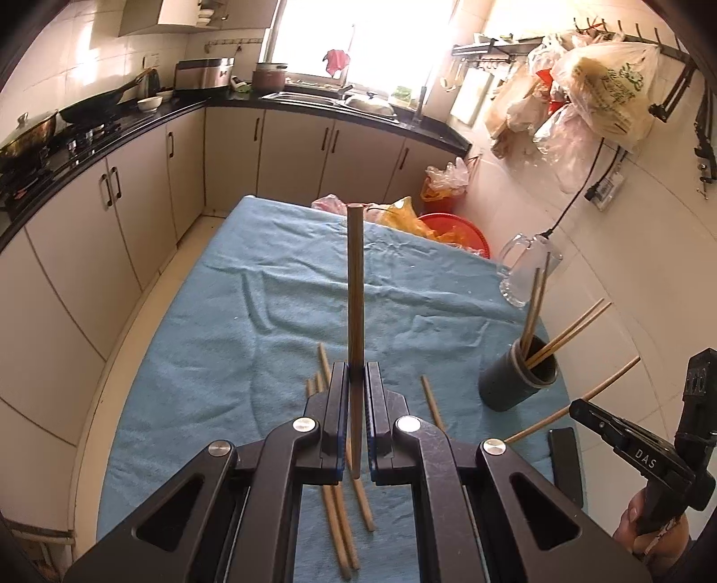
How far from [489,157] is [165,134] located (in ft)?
4.75

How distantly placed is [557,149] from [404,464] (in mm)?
819

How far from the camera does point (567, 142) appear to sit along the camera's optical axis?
488 mm

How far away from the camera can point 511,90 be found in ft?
2.39

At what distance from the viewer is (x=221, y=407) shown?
0.26 m

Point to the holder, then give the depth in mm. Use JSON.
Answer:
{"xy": [516, 381], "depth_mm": 306}

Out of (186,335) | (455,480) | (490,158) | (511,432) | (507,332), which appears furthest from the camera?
(490,158)

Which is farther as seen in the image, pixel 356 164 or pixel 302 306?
pixel 356 164

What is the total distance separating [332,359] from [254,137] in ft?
4.50

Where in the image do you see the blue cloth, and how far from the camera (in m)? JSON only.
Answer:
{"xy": [215, 341], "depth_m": 0.311}

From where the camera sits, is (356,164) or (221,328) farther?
(356,164)

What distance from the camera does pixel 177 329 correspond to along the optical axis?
0.987ft

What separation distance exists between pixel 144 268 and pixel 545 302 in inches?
61.98

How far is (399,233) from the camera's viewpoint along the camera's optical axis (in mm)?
581

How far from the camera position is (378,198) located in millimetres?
1493

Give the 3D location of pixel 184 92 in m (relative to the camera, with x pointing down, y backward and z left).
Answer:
(-1.117, -0.949, 0.932)

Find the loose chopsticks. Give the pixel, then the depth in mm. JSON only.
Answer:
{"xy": [336, 520], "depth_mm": 210}

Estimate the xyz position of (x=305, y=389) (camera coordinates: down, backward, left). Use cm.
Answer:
(10.6, -30.9, 6.0)

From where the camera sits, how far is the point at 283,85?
4.362ft

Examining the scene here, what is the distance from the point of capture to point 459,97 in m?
1.28

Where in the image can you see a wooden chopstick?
(355, 287)
